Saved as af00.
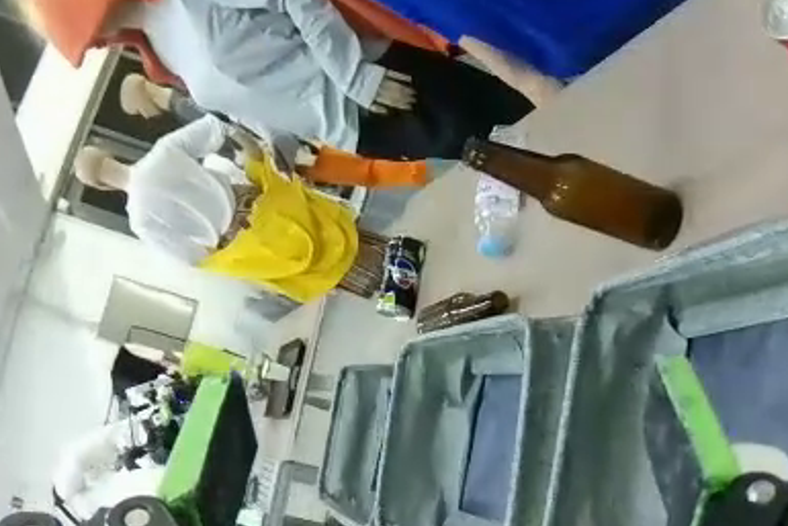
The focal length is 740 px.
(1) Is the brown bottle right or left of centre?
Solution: right
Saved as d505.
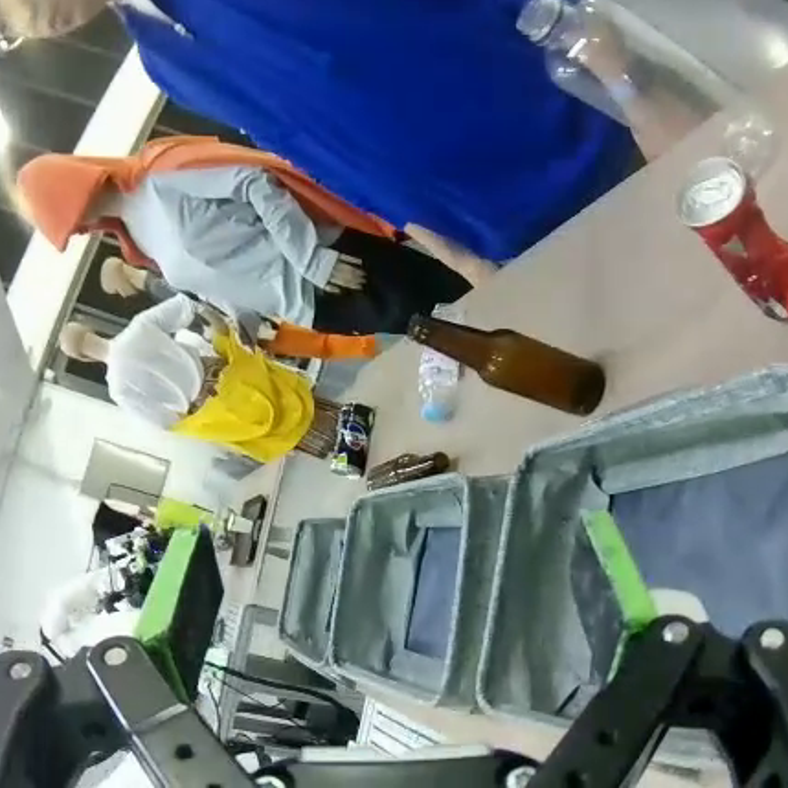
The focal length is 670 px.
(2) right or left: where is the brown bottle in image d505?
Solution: right
